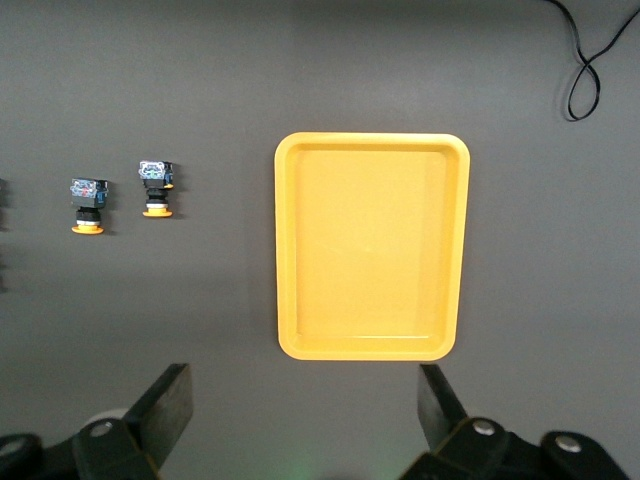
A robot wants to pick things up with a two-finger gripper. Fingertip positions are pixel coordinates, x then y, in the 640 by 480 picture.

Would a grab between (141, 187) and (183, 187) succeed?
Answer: Yes

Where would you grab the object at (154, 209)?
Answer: [[144, 189], [182, 187]]

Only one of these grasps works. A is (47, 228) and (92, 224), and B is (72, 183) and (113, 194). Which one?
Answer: B

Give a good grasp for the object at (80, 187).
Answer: [[71, 206], [117, 202]]

